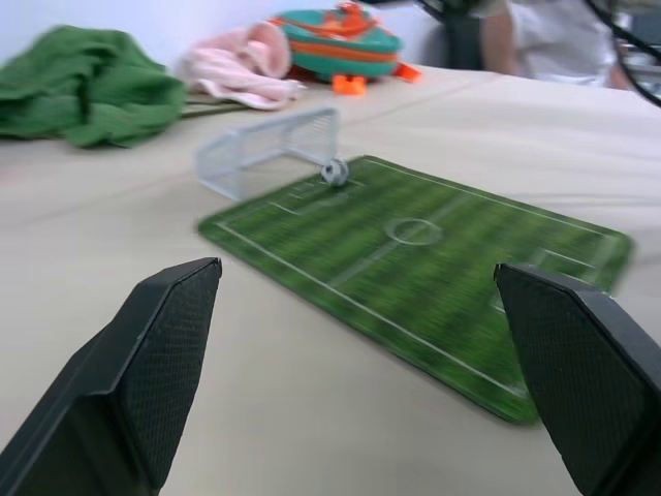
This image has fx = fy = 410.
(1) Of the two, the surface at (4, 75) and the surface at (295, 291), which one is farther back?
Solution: the surface at (4, 75)
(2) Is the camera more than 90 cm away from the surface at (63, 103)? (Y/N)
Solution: N
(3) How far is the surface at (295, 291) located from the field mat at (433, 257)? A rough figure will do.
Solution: 9 cm
